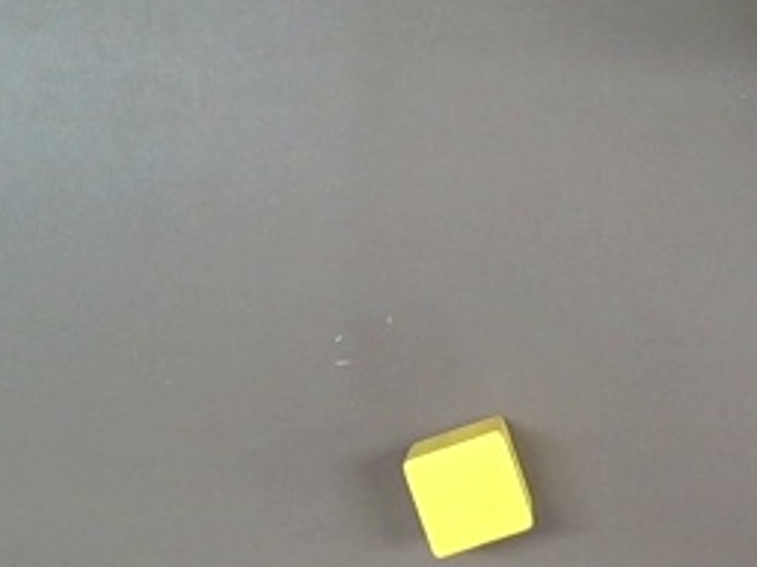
How far is the yellow block at x=464, y=473 from where the picture was taken?
(1) 53.3 cm
(2) 33.7 cm
(3) 21.4 cm
1
To grasp the yellow block at x=464, y=473, what opening width is needed?
(1) 7.7 cm
(2) 5.1 cm
(3) 11.6 cm
(4) 3.4 cm
2
